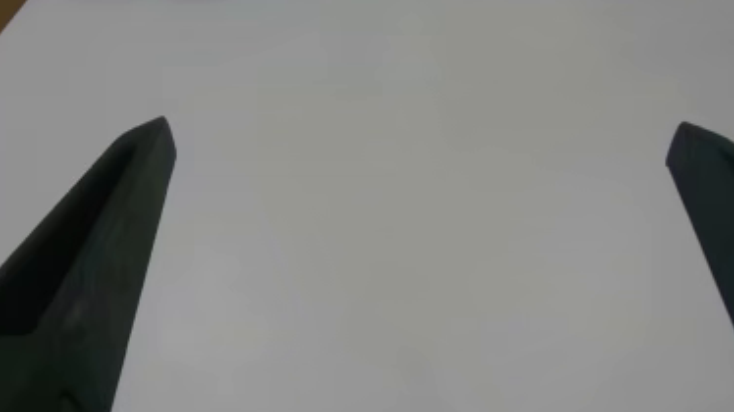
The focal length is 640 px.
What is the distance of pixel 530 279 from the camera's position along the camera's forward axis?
0.899 ft

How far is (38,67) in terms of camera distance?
1.279ft

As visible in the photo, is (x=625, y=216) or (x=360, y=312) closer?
(x=360, y=312)

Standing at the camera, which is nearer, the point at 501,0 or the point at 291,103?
the point at 291,103

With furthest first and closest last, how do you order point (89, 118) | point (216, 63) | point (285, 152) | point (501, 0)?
point (501, 0)
point (216, 63)
point (89, 118)
point (285, 152)

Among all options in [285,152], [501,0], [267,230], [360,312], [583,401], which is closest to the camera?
[583,401]

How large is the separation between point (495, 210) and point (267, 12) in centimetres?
22.7

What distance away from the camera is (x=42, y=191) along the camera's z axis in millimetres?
318

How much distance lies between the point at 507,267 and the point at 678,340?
0.236 ft

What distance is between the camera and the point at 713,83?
364 millimetres

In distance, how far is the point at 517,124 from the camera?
343 mm

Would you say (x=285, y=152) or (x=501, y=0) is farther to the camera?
(x=501, y=0)

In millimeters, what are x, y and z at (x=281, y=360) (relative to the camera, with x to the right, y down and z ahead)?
(-33, 60, 252)

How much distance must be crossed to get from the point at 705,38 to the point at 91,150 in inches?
14.83

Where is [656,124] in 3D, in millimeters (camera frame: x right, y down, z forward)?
(157, -44, 340)

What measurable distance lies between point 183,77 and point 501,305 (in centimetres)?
23.4

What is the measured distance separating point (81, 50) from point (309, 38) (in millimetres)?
147

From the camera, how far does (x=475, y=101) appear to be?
35.8 cm

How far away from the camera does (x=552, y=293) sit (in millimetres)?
269

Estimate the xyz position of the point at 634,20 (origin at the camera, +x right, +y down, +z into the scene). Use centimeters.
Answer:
(17.8, -12.3, 41.2)

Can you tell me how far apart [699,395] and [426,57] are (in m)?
0.238

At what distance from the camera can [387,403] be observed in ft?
0.783

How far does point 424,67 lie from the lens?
382 millimetres
